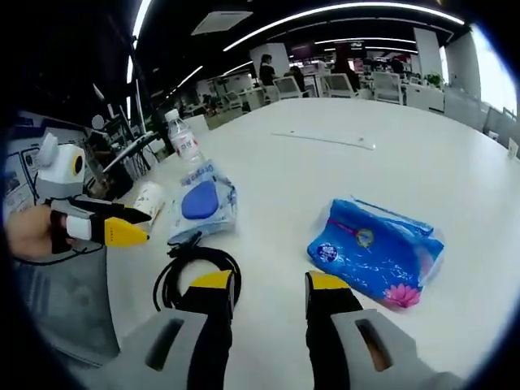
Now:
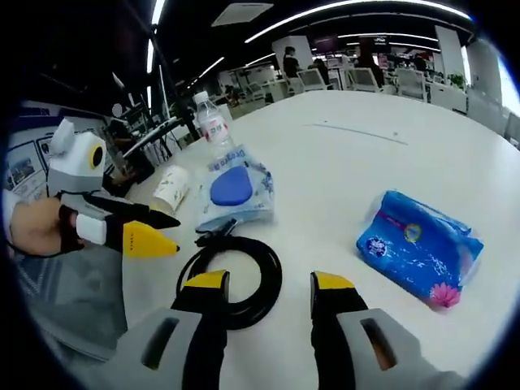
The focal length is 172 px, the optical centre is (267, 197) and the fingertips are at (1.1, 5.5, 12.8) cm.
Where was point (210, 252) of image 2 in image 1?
[181, 262]
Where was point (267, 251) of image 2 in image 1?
[229, 260]
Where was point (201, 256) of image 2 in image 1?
[173, 266]
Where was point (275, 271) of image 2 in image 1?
[238, 278]
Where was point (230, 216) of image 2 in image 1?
[196, 229]
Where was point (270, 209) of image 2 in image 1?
[231, 221]
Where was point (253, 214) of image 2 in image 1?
[217, 226]
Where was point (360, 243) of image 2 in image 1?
[311, 249]
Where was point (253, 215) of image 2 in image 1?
[217, 227]
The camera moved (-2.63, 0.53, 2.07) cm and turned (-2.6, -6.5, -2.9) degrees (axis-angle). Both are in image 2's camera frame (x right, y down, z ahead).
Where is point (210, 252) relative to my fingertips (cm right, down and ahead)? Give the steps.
Same point in image 1: (181, 262)
Lens distortion: too large to triangulate
Estimated depth: about 18.3 cm
Right of the camera: about -6.5 cm
Down from the camera: about 6.3 cm
Offset = (right, down, depth) - fingertips = (-6.5, 6.3, 18.3) - (1.1, 5.5, 12.8) = (-7.6, 0.8, 5.5) cm
Would closing now pinch that exact spot? no
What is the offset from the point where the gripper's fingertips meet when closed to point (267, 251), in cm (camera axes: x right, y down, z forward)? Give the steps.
Same point in image 1: (229, 260)
Lens distortion: too large to triangulate
Estimated depth: about 17.2 cm
Right of the camera: about 0.1 cm
Down from the camera: about 5.6 cm
Offset = (right, down, depth) - fingertips = (0.1, 5.6, 17.2) - (1.1, 5.5, 12.8) = (-1.0, 0.1, 4.4) cm
Would closing now pinch that exact spot? no
